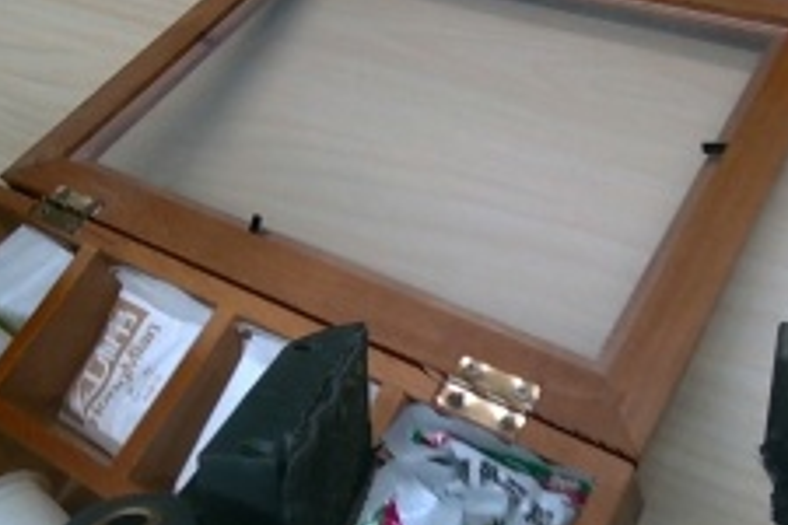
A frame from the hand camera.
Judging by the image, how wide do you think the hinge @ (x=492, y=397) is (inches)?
0.6
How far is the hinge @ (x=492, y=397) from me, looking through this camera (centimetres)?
19.9
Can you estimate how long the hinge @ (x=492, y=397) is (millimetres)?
24
